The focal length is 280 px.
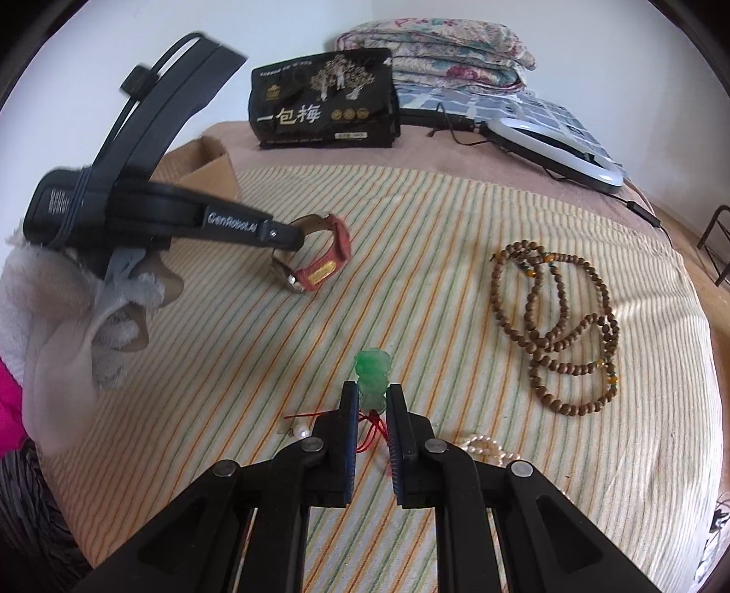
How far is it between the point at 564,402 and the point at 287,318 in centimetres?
18.0

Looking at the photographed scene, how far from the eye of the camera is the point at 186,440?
129 millimetres

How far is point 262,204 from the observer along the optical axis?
0.912ft

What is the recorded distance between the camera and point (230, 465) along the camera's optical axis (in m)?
0.059

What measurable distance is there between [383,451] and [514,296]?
0.131 m

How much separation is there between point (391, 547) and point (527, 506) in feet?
0.286

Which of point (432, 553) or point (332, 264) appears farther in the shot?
point (332, 264)

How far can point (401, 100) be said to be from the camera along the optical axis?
62.7 cm

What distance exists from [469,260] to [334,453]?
17.0cm

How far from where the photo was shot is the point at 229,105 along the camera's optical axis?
58.8cm

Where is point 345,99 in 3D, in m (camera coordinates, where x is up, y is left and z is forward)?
(0.276, 0.027, 0.327)

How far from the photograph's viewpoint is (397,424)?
8.3 cm

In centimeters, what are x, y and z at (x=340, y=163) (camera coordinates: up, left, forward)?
(16.9, 3.1, 33.1)

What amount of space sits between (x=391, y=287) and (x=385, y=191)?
12.6 centimetres

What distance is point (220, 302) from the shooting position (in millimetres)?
193

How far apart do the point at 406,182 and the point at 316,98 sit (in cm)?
21.5

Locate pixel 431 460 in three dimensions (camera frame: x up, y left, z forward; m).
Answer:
(-0.044, -0.018, 0.066)

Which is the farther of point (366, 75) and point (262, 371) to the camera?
point (366, 75)

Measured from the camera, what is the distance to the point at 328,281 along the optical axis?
0.647 feet

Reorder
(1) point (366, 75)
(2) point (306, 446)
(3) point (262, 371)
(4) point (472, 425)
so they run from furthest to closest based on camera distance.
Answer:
(1) point (366, 75), (3) point (262, 371), (4) point (472, 425), (2) point (306, 446)

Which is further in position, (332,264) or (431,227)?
(431,227)

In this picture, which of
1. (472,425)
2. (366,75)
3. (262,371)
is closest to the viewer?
(472,425)

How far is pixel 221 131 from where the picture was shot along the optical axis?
533 mm
